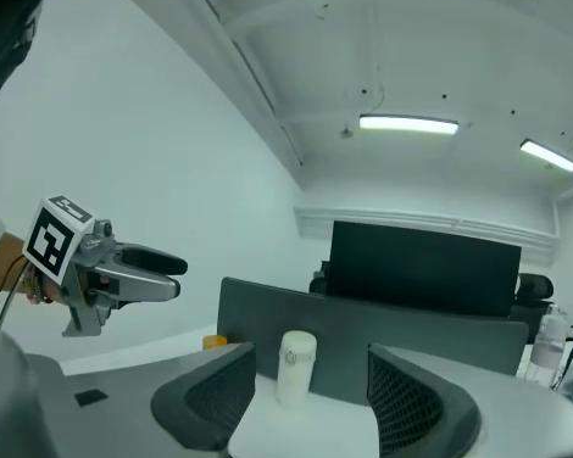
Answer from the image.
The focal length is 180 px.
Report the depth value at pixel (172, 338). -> 0.54 m, roughly.
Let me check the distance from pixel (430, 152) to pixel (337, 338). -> About 3.50 m, straight-line.
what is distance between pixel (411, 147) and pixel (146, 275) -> Just about 3.55 m.
